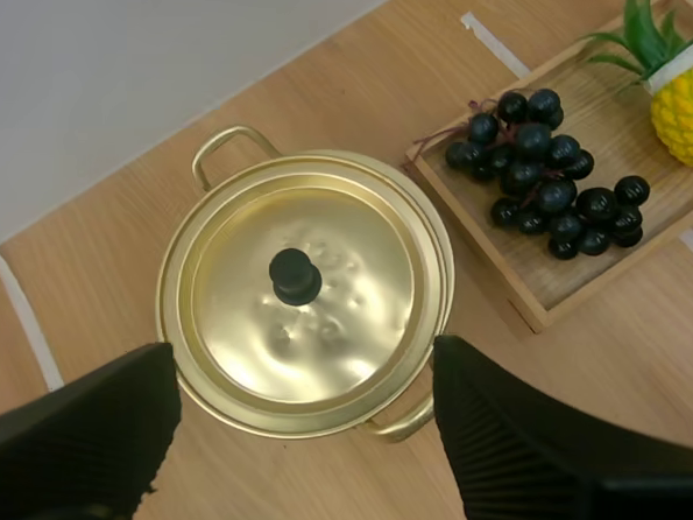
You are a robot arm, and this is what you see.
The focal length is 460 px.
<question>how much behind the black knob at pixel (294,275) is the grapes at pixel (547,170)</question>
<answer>54 mm</answer>
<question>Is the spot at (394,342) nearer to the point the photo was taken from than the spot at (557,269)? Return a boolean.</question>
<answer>true</answer>
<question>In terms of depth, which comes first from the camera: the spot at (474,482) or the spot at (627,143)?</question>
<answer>the spot at (474,482)</answer>
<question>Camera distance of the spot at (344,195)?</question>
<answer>292 mm</answer>
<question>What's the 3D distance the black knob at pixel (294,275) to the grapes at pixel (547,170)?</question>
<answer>184 mm</answer>
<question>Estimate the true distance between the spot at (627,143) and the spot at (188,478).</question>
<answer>404 mm</answer>
